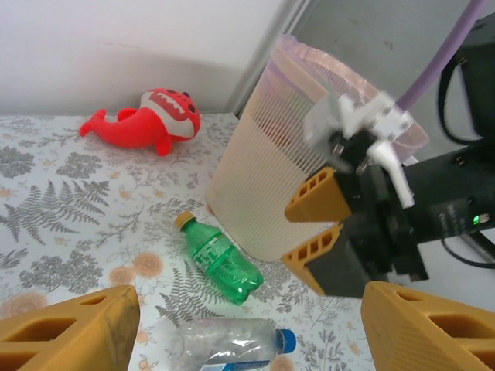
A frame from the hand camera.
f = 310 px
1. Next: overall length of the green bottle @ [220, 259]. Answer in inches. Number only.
6.0
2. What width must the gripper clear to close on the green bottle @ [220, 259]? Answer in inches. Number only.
2.3
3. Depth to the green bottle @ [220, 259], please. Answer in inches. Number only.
17.0
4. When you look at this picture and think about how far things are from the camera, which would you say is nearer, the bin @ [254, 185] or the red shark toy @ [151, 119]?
bin
